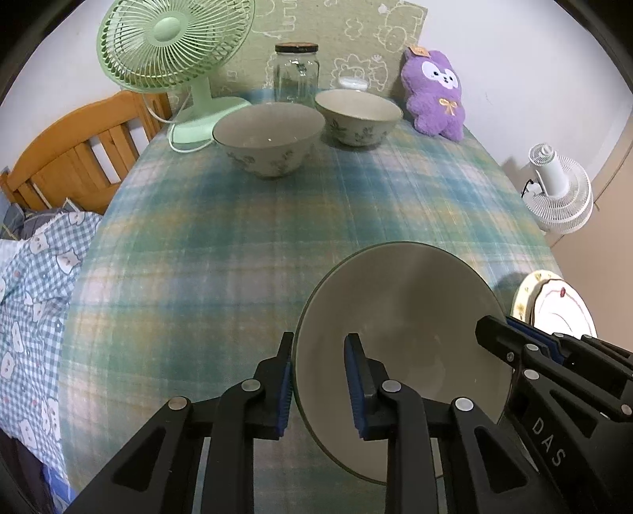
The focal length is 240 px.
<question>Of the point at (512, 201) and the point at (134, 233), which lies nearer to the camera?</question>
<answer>point at (134, 233)</answer>
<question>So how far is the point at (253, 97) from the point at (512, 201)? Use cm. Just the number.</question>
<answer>55.0</answer>
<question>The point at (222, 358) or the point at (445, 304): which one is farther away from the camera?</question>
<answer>point at (222, 358)</answer>
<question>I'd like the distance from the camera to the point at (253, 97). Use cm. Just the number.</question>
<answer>40.0</answer>
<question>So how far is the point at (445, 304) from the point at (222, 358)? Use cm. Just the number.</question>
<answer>16.7</answer>
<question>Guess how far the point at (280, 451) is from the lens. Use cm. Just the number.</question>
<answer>14.4</answer>
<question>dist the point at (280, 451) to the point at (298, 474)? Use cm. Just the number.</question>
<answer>2.4</answer>
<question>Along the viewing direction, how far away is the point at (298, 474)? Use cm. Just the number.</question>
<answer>13.6</answer>
